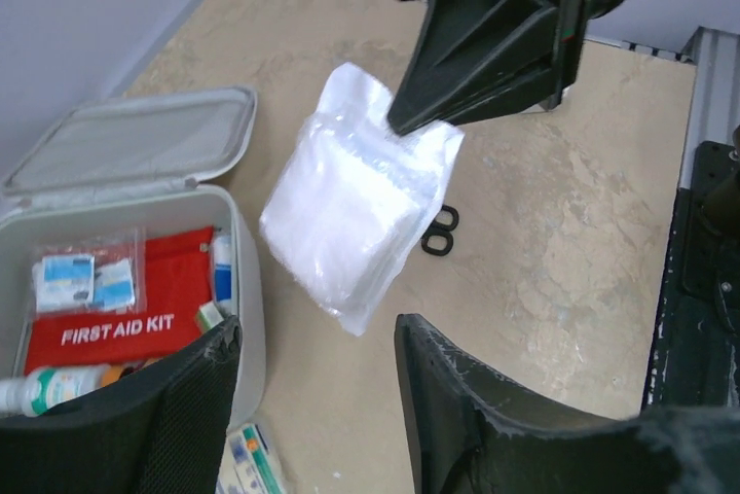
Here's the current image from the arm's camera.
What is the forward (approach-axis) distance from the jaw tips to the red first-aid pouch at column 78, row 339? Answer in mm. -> About 146 mm, forward only.
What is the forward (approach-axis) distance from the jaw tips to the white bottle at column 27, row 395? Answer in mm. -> About 84 mm, forward only.
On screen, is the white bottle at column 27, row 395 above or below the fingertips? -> In the picture, the white bottle at column 27, row 395 is below the fingertips.
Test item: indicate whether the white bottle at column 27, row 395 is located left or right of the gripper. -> Left, no doubt.
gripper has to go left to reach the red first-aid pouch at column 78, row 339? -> yes
